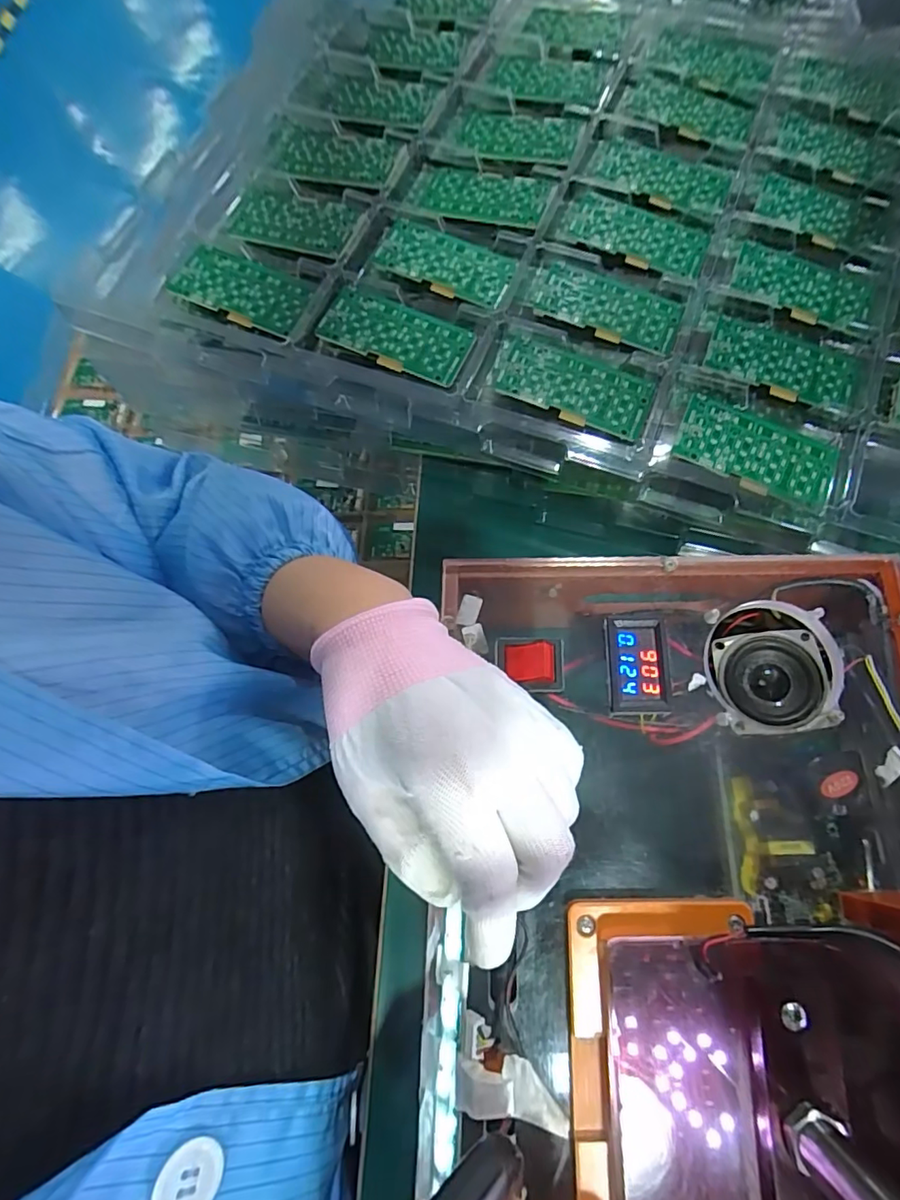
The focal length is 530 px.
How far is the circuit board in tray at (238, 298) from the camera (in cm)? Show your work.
Opposite edges: (180, 268), (300, 316)
Real size ≈ 8.7 cm
Size in pixels = √((300 − 180)² + (316 − 268)²) = 129 px
Depth = focal length × real size ÷ size in pixels = 530 × 8.7 ÷ 129 = 35.7 cm
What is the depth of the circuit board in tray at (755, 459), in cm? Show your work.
Opposite edges: (680, 423), (833, 482)
Real size ≈ 9.9 cm
Size in pixels = √((833 − 680)² + (482 − 423)²) = 164 px
Depth = focal length × real size ÷ size in pixels = 530 × 9.9 ÷ 164 = 32.0 cm
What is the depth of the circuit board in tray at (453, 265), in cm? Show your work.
Opposite edges: (380, 241), (507, 289)
Real size ≈ 9.3 cm
Size in pixels = √((507 − 380)² + (289 − 241)²) = 136 px
Depth = focal length × real size ÷ size in pixels = 530 × 9.3 ÷ 136 = 36.2 cm
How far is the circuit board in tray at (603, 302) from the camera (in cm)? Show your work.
Opposite edges: (531, 282), (675, 333)
Real size ≈ 10.2 cm
Size in pixels = √((675 − 531)² + (333 − 282)²) = 153 px
Depth = focal length × real size ÷ size in pixels = 530 × 10.2 ÷ 153 = 35.3 cm
